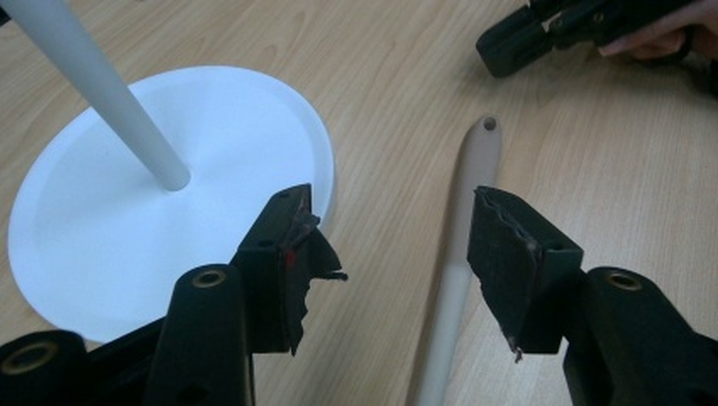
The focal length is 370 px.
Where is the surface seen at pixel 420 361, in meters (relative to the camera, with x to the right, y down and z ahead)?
(0.033, 0.085, 0.197)

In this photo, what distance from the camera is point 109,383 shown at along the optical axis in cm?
6.2

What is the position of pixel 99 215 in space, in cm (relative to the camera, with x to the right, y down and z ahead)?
(-16.7, 0.8, 23.4)

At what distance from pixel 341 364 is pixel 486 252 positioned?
13.4 centimetres

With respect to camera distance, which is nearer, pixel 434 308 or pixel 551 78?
pixel 434 308

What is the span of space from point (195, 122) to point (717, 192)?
14.06 inches

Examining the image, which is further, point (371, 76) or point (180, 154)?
point (371, 76)

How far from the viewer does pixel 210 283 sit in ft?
0.23

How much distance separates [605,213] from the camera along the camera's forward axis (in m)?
0.23

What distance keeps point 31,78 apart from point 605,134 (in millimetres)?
462

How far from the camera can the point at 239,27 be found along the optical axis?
0.33 m

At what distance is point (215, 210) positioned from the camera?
23.3 centimetres

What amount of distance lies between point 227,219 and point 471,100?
7.78 inches

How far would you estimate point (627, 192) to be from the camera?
0.786 feet

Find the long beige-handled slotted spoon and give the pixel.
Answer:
(461, 254)

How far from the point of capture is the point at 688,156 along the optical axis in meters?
0.25

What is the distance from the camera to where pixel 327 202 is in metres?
0.23
